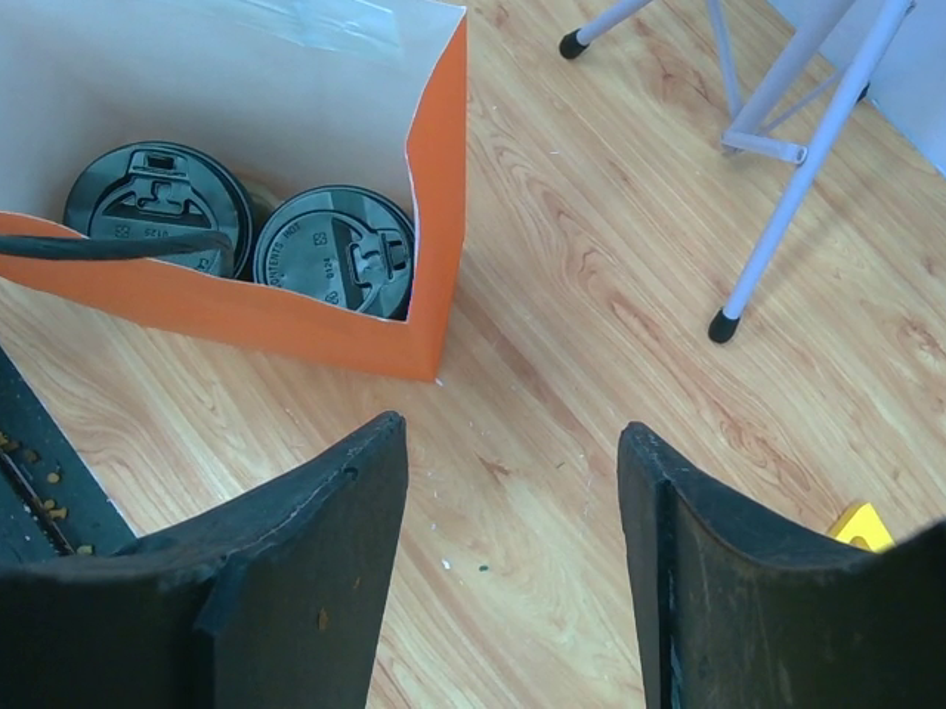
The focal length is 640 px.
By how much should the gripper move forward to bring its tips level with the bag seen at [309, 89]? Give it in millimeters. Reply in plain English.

Along the gripper's pointing direction, the bag seen at [309, 89] lies ahead of the fingertips by 244 millimeters.

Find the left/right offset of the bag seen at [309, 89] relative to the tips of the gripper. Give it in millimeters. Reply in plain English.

The left/right displacement of the bag seen at [309, 89] relative to the tool tip is 117 millimeters to the left.

